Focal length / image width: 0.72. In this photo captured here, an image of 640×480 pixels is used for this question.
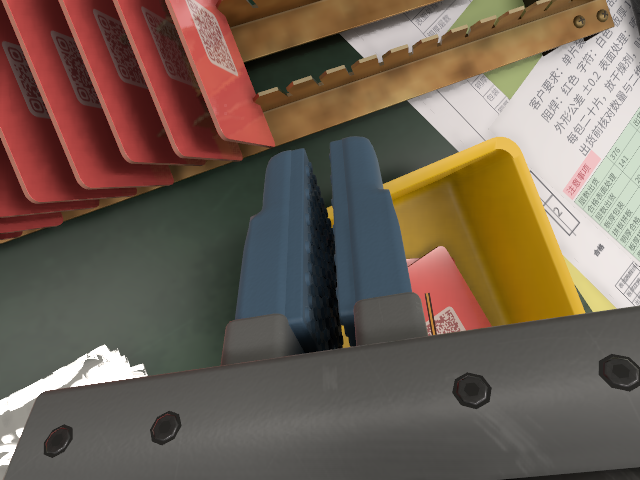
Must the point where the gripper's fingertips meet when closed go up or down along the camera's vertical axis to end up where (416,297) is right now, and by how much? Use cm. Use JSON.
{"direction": "down", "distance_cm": 2.2}

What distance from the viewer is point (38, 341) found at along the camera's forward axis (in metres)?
0.213

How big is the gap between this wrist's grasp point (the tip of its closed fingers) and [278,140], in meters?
0.094

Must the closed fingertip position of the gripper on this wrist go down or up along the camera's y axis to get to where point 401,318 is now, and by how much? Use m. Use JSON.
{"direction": "down", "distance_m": 0.025}

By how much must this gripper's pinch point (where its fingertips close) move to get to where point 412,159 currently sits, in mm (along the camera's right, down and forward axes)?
(46, -31, 120)

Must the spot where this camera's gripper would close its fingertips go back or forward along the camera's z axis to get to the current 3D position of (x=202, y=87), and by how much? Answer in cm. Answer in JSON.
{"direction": "forward", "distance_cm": 2.1}

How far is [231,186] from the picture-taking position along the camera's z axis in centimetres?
23.2

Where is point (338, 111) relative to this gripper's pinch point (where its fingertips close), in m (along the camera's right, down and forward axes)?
(0.005, -0.049, 0.091)

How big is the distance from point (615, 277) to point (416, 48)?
18.0cm

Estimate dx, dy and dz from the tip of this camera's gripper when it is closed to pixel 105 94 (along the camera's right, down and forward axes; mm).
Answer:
(-72, -34, 16)

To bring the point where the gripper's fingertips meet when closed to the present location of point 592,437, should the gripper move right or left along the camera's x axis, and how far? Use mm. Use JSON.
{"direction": "right", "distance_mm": 27}

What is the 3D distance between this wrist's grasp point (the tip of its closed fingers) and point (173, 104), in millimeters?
69

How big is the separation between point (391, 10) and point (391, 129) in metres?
0.057

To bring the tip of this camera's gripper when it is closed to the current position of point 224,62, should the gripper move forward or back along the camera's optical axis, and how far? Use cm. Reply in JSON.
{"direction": "forward", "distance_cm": 4.8}

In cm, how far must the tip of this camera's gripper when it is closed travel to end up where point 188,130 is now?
6.3

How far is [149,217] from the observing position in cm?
22.4

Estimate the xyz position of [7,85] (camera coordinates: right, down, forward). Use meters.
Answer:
(-0.099, -0.049, 0.148)

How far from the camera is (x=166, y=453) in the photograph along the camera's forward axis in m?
0.064

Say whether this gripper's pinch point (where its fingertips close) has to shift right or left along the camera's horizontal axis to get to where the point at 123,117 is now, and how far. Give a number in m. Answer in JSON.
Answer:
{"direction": "left", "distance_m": 0.068}

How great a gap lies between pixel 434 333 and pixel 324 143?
0.376 feet
